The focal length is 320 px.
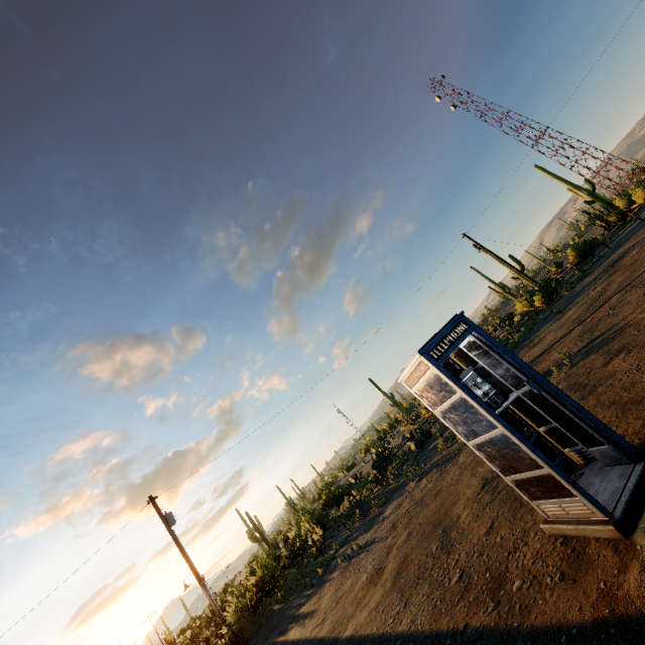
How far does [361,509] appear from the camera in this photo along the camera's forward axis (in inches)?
666

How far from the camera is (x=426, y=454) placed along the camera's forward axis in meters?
16.1

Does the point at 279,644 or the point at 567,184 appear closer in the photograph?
the point at 279,644

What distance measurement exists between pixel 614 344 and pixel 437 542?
6128 millimetres

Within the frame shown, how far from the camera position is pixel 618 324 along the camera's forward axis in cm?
848

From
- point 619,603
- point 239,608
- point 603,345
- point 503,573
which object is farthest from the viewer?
point 239,608

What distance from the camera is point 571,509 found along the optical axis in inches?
147

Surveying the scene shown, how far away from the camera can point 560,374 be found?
8.89 metres

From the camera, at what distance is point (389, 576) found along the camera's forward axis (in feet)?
23.9

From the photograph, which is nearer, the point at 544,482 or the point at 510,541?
the point at 544,482

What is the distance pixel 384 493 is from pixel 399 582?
421 inches

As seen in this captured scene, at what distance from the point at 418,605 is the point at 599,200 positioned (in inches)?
1468

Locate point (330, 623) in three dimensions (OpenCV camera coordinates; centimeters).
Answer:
(19, 744, 797)

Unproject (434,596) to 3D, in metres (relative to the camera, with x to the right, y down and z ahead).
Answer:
(1.81, 4.40, 5.19)

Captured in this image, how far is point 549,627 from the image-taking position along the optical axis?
317 centimetres

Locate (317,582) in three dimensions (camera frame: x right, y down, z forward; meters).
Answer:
(-0.18, 10.21, 12.69)

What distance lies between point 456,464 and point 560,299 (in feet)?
58.1

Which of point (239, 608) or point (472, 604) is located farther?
point (239, 608)

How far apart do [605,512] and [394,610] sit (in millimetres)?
4397

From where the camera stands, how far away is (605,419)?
5.27 m

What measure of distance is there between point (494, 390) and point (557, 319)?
598 inches

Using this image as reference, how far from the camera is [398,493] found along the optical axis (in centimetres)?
1387

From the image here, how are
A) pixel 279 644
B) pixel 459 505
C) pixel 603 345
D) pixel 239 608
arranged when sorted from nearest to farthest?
pixel 459 505
pixel 603 345
pixel 279 644
pixel 239 608
